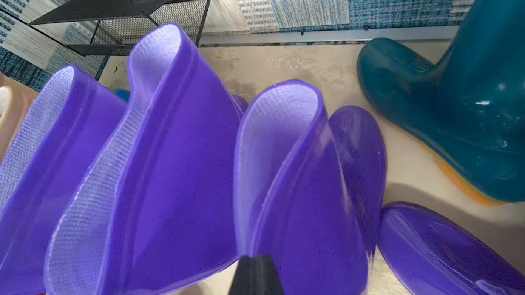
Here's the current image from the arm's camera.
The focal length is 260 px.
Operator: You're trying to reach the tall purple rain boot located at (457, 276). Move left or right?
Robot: right
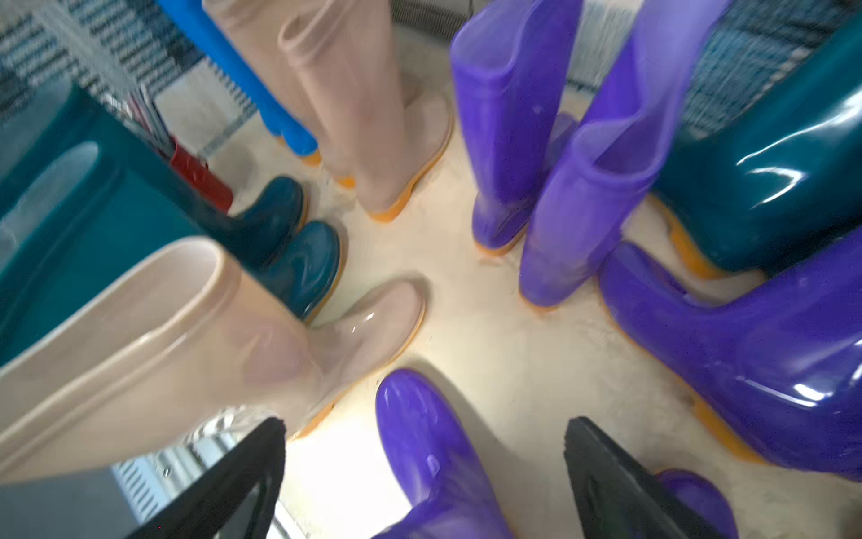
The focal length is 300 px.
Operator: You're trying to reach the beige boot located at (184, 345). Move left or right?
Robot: left
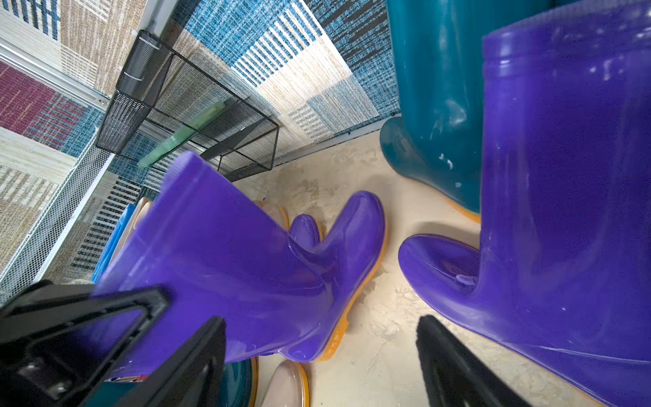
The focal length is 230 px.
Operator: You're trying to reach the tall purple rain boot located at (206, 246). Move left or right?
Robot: left
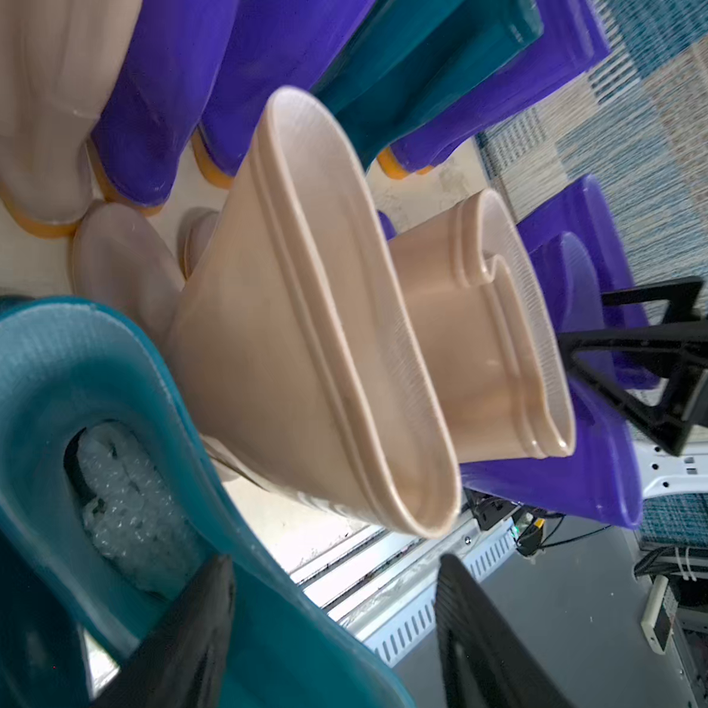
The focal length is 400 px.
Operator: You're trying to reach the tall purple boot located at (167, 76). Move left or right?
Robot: left
